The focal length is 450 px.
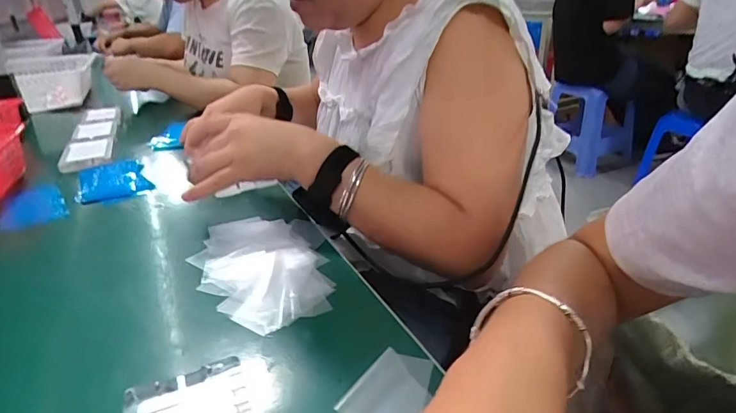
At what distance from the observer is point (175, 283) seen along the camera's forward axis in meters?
0.371

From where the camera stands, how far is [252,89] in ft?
2.208

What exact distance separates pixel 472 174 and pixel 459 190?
3.5 centimetres

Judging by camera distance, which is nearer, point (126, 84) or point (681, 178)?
point (681, 178)

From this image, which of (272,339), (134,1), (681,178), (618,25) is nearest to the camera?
(681,178)

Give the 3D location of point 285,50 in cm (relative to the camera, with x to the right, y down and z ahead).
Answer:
(-17.2, -32.6, 93.5)

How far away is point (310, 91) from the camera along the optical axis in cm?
77.5

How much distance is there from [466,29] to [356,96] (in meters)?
0.211

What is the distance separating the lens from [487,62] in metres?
0.560

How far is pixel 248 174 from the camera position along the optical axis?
1.481 ft

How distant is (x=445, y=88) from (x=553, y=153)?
0.160 m

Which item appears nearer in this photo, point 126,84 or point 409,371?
point 409,371

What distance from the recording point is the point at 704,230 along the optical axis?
0.246 metres

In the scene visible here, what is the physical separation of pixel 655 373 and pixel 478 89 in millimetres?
387

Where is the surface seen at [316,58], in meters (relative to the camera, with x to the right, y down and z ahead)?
(-0.081, -0.232, 0.701)

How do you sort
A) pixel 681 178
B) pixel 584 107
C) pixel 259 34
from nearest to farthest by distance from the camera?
pixel 681 178
pixel 259 34
pixel 584 107

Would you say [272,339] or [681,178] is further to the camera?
[272,339]

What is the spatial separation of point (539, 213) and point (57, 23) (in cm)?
237.3

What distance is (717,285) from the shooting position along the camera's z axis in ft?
0.846

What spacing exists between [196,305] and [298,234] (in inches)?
5.08

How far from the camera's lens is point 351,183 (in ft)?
1.449

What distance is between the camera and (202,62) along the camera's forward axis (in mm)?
1000

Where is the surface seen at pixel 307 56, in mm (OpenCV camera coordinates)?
(-140, -347, 1036)
